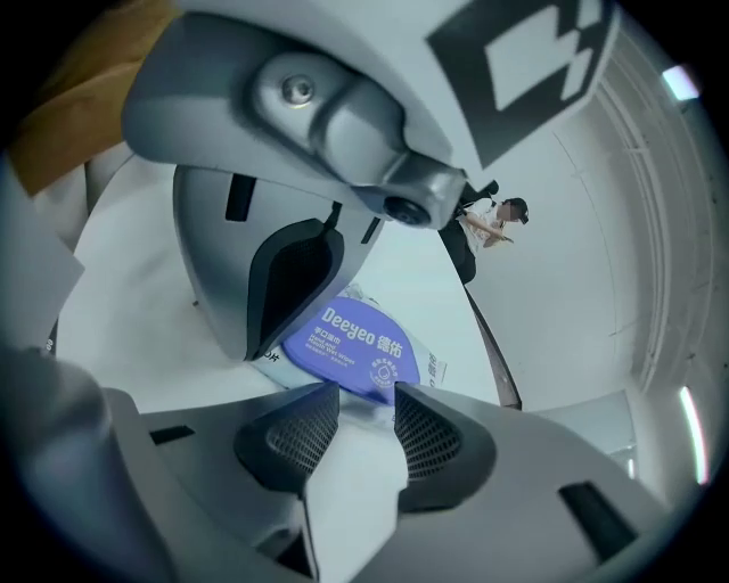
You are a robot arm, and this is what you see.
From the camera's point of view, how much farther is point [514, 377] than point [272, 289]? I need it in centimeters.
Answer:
Around 238.5cm deeper.
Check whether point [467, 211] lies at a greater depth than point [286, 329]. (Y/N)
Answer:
Y
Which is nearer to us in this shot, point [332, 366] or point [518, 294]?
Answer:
That's point [332, 366].
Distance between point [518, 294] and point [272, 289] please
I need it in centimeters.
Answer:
roughly 282.2cm
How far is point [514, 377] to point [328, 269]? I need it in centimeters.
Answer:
Close to 407.5cm.
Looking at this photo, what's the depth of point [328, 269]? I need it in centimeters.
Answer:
10.7cm.
